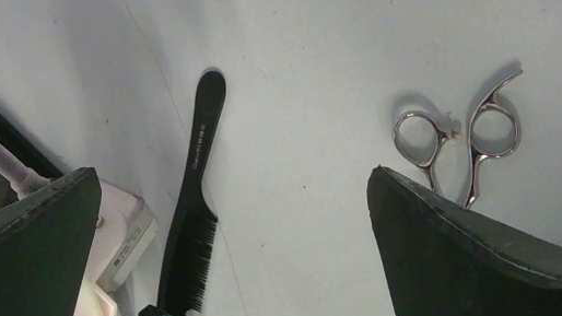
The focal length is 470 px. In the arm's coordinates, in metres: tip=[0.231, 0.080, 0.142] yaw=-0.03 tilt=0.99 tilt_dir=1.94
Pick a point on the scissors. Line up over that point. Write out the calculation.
Scissors: pixel (480, 154)
Where the gripper would land: (353, 153)
Error right in the image ≈ 0.063 m
Error up in the image ≈ 0.002 m
Image right, in the arm's axes = (cos(yaw), sin(yaw)) = (cos(-0.03), sin(-0.03)) = (1.000, -0.030)
Image up, in the arm's axes = (-sin(yaw), cos(yaw)) = (0.030, 1.000)
Move = error right × image right + error up × image up = 0.063 × (1.000, -0.030) + 0.002 × (0.030, 1.000) = (0.063, 0.000) m
Target = tip + move = (0.231, 0.080) + (0.063, 0.000) = (0.294, 0.080) m
Length of the move = √(0.063² + 0.000²) = 0.063 m
Lined up already (within 0.02 m)? 0.063 ≥ 0.02, so no
